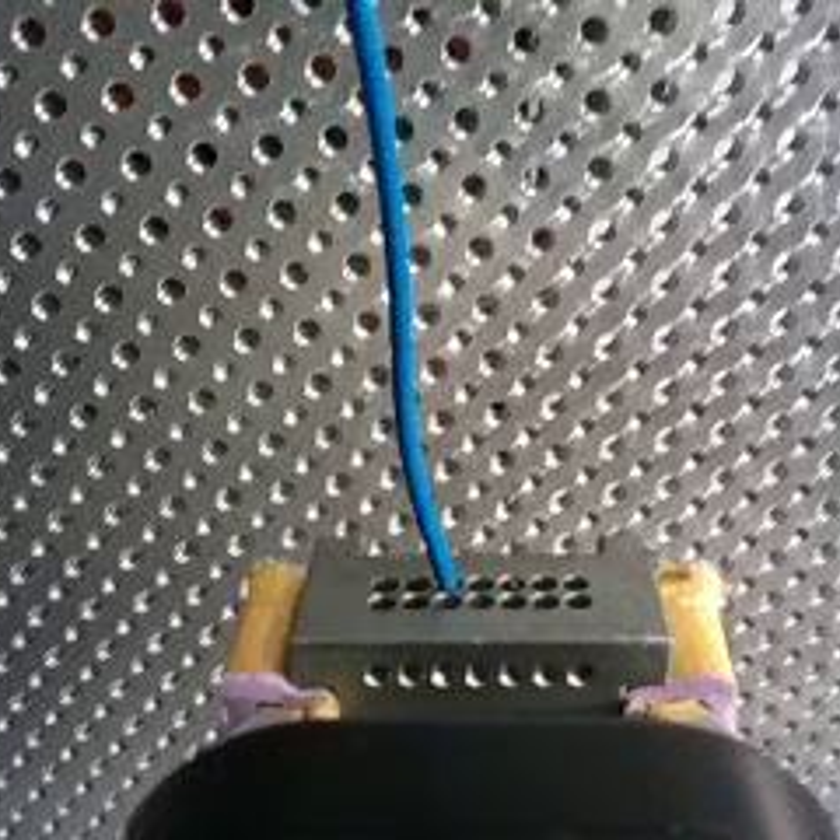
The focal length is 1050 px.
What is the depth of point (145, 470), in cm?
37.1
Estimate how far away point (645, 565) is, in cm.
12.4
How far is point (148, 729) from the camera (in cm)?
43.1
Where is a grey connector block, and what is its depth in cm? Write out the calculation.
Pixel: (477, 652)
Opposite edges: (291, 635), (666, 631)
Span in pixels = sqrt((666 - 291)^2 + (635 - 631)^2) = 375 px
Physical span: about 4.0 cm
Distance = focal length * physical span / span in pixels = 1050 * 4.0 / 375 = 11.2 cm
